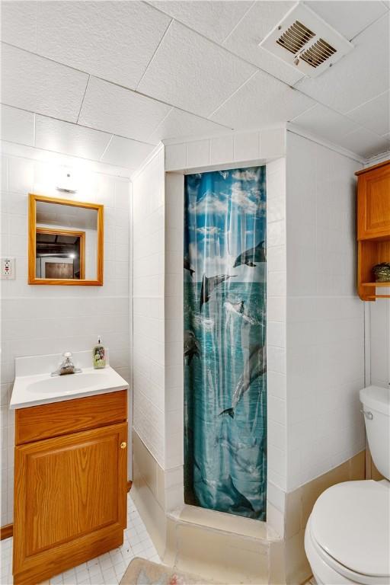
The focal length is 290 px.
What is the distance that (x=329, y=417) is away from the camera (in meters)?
1.70

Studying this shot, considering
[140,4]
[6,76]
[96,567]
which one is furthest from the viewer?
[96,567]

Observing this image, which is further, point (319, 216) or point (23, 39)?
point (319, 216)

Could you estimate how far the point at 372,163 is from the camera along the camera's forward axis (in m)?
1.94

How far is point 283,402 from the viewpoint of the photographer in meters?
1.51

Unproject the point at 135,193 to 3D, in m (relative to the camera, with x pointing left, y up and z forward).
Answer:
(0.44, 0.73, 2.15)

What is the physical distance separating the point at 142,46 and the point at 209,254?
3.27 feet

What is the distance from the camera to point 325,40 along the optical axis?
3.28 ft

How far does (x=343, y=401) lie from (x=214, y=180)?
1.54 metres

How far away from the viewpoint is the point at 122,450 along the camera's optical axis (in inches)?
65.2

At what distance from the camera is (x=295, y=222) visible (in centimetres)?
155

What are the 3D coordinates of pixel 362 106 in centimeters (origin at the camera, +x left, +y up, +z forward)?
(-79, 87, 138)

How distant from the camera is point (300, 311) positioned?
5.13ft

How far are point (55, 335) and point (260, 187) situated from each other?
1575 millimetres

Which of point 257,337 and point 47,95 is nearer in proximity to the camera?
point 47,95

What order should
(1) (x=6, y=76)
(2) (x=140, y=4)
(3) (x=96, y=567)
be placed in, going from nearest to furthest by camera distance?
(2) (x=140, y=4) → (1) (x=6, y=76) → (3) (x=96, y=567)

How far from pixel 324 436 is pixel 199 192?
1584mm

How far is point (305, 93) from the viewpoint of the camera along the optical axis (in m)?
1.29

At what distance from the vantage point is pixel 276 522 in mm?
1523

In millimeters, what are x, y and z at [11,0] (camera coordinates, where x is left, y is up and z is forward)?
(535, 853, 860)

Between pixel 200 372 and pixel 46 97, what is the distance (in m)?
1.57

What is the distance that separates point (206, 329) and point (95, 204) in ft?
3.84
